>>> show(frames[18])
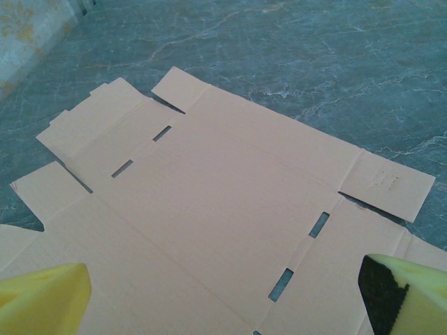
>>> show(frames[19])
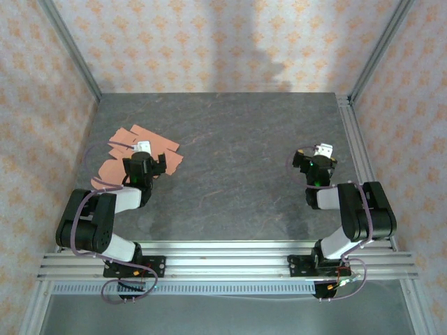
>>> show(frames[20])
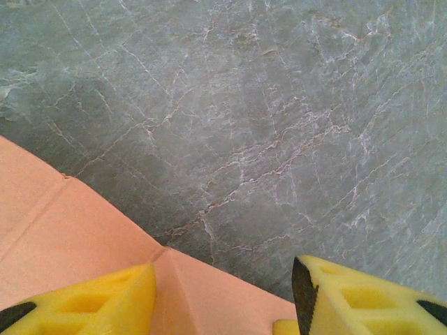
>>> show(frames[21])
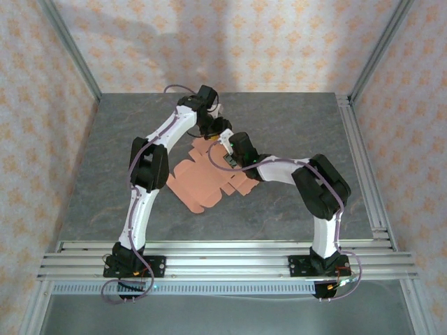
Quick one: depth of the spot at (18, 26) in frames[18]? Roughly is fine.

13 in

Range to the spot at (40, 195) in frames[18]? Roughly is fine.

8 in

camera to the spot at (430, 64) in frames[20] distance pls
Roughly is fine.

10 in

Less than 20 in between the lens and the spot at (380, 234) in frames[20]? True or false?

true

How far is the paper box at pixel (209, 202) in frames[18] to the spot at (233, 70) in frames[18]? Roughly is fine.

6 in

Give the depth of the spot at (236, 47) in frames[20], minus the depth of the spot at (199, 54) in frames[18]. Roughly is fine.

-6 in

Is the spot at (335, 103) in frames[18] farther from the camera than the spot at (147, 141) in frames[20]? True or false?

true

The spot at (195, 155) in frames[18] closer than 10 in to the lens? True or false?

true

